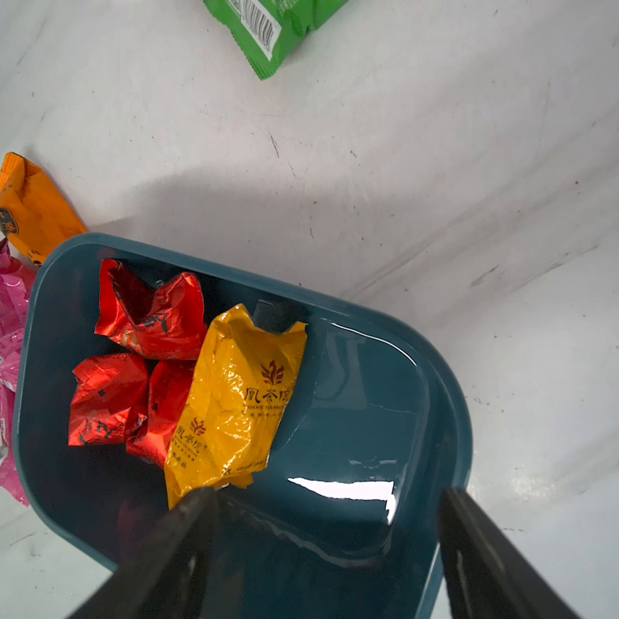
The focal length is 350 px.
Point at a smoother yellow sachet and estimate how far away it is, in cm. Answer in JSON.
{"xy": [248, 362], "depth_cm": 17.0}
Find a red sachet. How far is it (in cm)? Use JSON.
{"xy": [108, 416], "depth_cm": 19.8}
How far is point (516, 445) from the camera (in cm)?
18.3
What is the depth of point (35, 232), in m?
0.247
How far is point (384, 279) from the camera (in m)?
0.200
